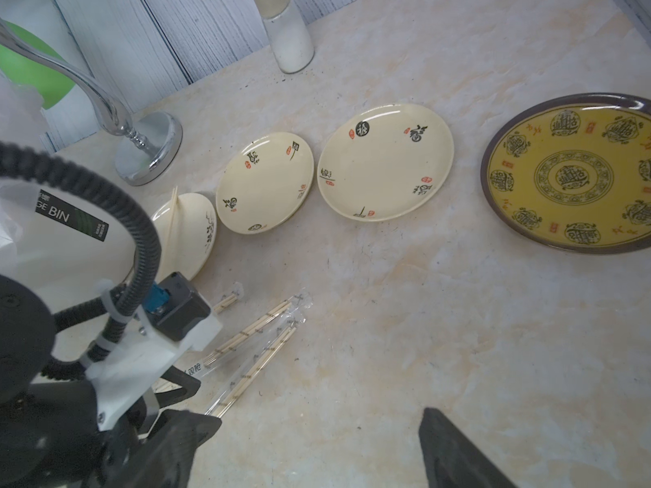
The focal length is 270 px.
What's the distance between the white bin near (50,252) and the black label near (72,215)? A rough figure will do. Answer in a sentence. Taking depth into account, the white bin near (50,252) and the black label near (72,215) are 5 cm apart.
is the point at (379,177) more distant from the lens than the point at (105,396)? Yes.
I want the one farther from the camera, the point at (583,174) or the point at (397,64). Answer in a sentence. In terms of distance to the camera, between the point at (583,174) and the point at (397,64) the larger belongs to the point at (397,64).
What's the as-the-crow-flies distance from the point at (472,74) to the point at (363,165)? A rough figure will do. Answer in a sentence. distance from the point at (472,74) to the point at (363,165) is roughly 16 cm
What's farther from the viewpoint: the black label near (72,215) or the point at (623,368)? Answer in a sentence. Of the black label near (72,215) and the point at (623,368), the more remote from the camera is the black label near (72,215).
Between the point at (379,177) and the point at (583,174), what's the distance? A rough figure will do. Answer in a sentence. In the real scene, the point at (379,177) and the point at (583,174) are separated by 17 cm, point to point.
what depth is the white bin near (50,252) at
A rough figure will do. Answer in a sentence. In camera coordinates, the white bin near (50,252) has a depth of 31 cm.
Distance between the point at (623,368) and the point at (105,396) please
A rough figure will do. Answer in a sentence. A string stretched from the point at (623,368) to the point at (105,396) would measure 35 cm.
